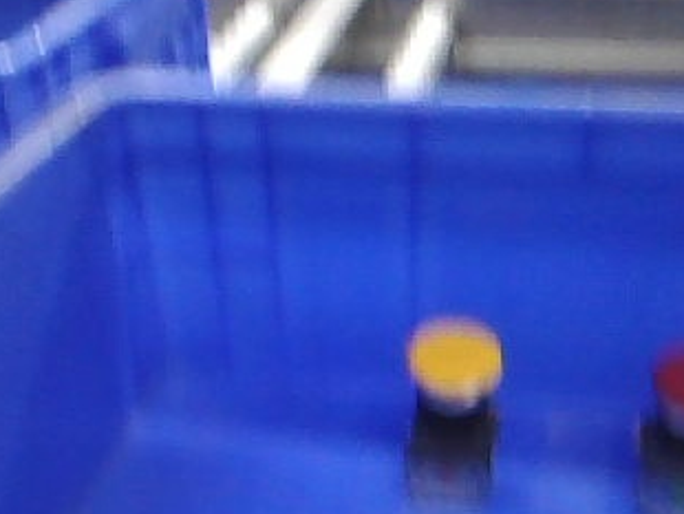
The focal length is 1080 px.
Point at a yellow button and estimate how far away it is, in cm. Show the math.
Location: (453, 351)
Edge pixels: (409, 361), (501, 361)
Size in pixels = 501 − 409 = 92 px
Actual size ≈ 3.4 cm
Distance = focal length × actual size / size in pixels = 1080 × 3.4 / 92 = 39.9 cm
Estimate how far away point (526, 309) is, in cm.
44.9
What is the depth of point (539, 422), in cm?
46.9
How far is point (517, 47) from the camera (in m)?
0.913
